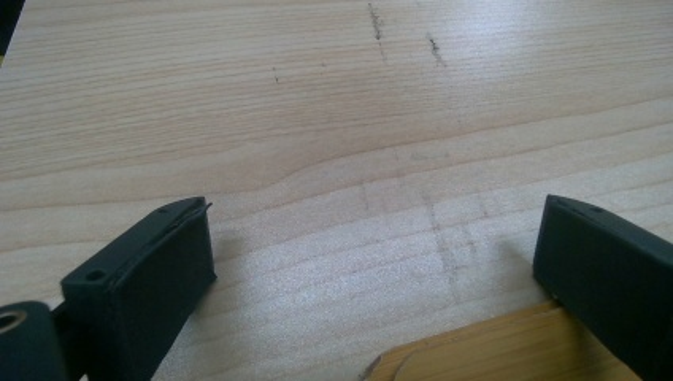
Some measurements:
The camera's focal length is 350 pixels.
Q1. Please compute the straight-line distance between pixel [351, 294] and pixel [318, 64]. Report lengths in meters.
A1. 0.087 meters

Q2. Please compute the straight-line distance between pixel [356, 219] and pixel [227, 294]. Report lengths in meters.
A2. 0.042 meters

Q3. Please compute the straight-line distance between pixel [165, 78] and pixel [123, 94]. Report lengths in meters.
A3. 0.016 meters

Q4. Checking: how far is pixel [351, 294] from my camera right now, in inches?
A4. 3.7 inches

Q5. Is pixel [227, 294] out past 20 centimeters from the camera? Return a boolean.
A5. false

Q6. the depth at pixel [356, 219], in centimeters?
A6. 10.4 centimeters

